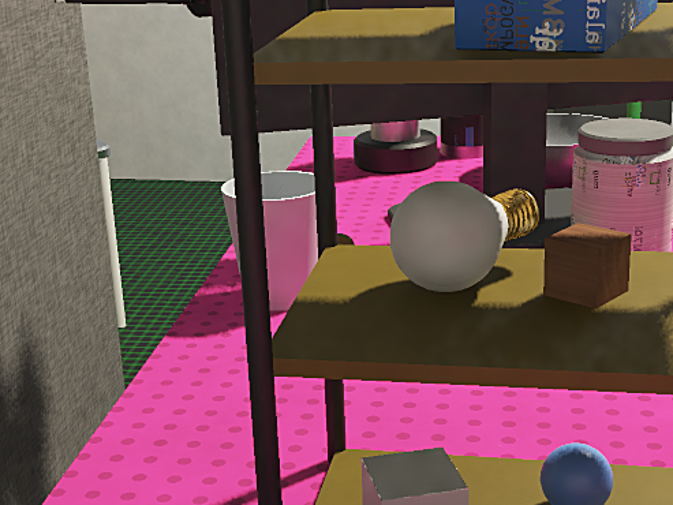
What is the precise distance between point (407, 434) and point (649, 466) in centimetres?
15.4

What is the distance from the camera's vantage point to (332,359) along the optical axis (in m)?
0.53

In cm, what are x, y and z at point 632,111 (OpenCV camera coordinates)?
(63.4, -30.2, 250.7)

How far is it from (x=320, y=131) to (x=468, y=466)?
0.22 meters

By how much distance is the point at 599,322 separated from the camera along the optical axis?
55.9 cm

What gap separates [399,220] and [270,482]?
14.6 cm

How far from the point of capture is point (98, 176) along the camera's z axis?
1657 millimetres

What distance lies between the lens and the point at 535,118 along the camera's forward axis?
3.646 feet

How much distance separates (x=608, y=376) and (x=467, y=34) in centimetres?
16.0

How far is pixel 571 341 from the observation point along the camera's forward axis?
1.769ft

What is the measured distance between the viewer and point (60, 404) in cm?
152.2

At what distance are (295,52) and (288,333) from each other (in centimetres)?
13.7

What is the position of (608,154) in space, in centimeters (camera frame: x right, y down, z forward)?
(22.1, -7.9, 95.3)

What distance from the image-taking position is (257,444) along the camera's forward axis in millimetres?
545

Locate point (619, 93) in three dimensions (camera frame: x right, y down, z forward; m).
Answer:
(0.277, -0.156, 1.147)

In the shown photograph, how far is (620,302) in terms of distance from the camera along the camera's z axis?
58.3 centimetres

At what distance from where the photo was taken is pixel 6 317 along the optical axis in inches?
53.44
